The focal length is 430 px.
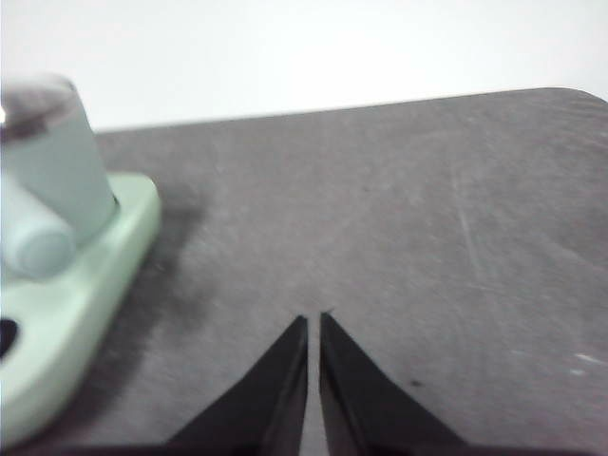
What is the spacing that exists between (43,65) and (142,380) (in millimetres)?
594

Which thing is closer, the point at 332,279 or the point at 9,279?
the point at 9,279

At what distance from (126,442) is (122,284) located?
0.105 meters

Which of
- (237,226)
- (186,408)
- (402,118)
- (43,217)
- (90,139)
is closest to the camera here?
(43,217)

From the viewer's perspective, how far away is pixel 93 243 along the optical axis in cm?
30.1

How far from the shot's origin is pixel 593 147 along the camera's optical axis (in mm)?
498

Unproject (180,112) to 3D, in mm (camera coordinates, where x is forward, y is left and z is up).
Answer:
(693, 211, 184)

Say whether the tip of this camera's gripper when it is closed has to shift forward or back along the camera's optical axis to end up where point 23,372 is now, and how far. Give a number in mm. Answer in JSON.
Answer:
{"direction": "forward", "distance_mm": 87}

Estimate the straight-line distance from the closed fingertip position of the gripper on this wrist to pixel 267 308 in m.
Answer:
0.195

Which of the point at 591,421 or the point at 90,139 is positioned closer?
the point at 591,421

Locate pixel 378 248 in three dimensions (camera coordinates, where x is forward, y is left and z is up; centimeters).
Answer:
(36.3, -5.7, -1.8)

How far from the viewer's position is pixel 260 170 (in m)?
0.517

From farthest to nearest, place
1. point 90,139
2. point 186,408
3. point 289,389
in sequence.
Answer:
point 90,139
point 186,408
point 289,389

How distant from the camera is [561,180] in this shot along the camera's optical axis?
43.7 centimetres

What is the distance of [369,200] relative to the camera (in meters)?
0.434

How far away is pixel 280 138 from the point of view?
0.607 meters

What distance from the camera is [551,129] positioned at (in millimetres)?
552

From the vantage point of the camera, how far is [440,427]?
0.071 meters

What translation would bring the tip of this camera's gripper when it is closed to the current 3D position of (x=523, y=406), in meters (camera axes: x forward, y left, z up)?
(0.109, -0.113, -0.067)

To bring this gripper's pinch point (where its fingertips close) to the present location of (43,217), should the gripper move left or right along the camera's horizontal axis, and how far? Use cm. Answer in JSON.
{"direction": "left", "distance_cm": 12.8}

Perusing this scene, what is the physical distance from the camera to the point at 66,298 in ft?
0.832

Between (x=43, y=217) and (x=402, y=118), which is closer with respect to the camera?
(x=43, y=217)

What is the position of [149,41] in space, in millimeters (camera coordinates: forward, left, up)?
(638, 240, 275)

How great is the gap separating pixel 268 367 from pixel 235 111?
25.67 inches

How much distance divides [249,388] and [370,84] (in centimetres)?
65.8

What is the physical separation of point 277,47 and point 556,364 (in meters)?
0.564

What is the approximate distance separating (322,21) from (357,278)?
0.456 m
